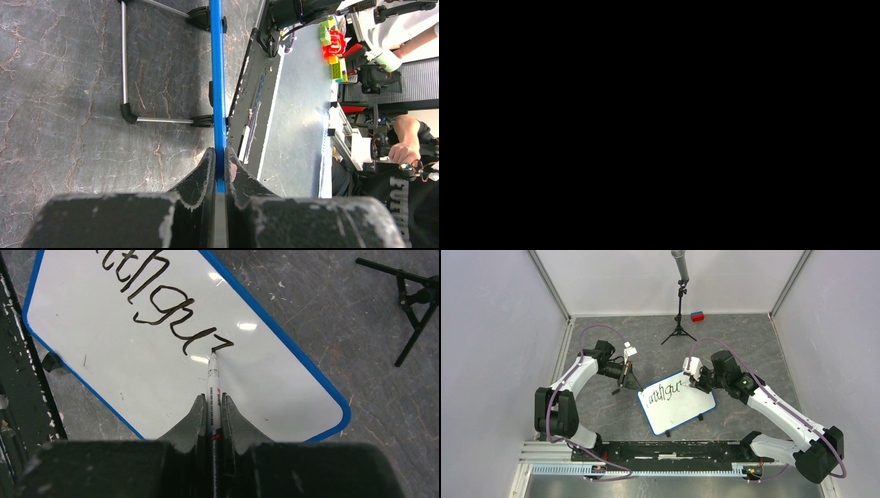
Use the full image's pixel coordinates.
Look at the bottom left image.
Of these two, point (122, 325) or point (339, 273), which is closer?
point (122, 325)

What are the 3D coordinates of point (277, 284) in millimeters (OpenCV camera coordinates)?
(90, -138, 342)

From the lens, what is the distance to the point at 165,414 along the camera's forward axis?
242 millimetres

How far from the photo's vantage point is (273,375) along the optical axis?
0.594 feet

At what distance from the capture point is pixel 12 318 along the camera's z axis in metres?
0.278

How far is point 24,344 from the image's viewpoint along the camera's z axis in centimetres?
28.0

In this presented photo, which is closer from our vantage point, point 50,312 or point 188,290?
point 188,290

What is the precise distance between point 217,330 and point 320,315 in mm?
243

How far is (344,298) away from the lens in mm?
362

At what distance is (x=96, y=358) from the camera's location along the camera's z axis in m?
0.241

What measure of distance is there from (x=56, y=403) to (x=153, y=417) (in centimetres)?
13.8

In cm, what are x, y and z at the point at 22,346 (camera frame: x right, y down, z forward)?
(-24.6, -3.5, 27.9)

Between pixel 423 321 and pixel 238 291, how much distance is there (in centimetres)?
34.3

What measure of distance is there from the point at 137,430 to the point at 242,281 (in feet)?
0.827

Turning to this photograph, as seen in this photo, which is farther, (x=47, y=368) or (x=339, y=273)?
(x=339, y=273)

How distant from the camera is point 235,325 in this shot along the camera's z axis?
0.174 meters

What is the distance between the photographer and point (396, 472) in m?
0.367

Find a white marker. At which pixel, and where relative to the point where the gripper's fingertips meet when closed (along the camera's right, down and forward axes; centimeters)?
(214, 389), offset (-0.1, -0.7, -0.4)
